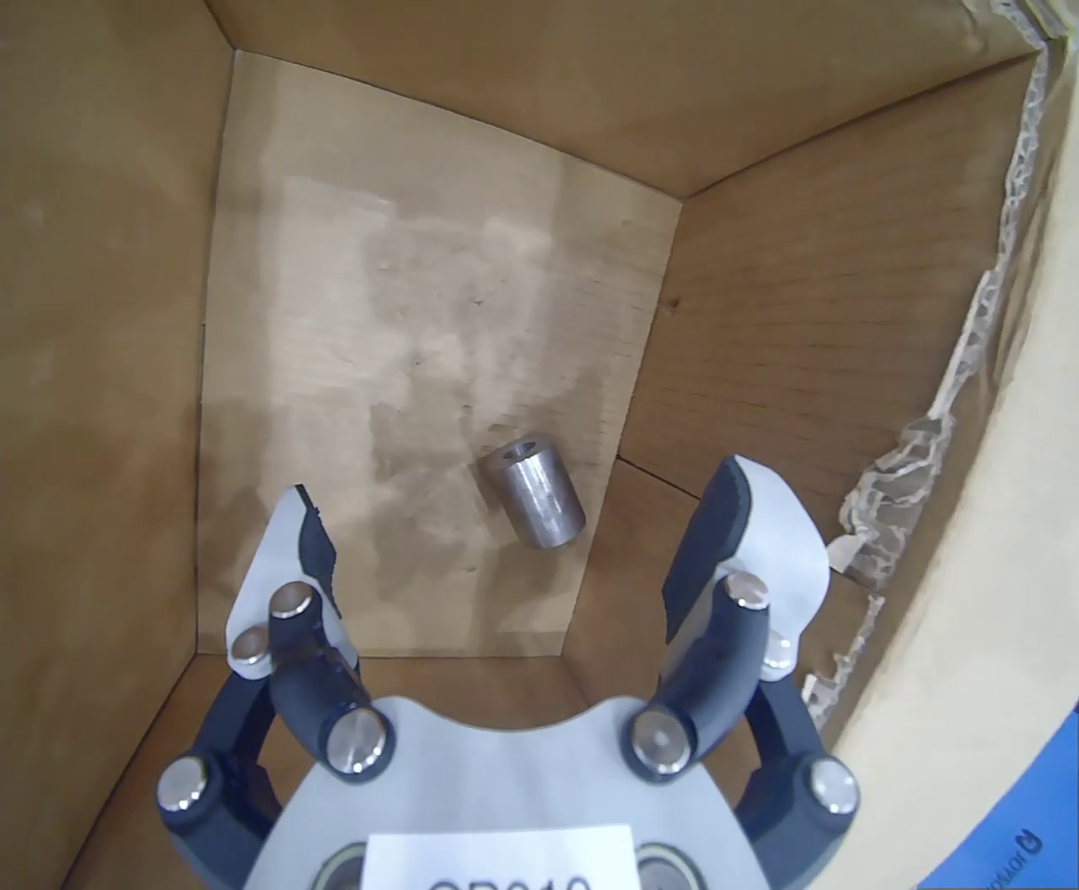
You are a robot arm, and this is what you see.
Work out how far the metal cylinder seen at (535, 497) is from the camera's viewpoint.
203 mm.
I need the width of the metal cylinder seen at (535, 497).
37 mm.
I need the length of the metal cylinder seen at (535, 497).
59 mm.
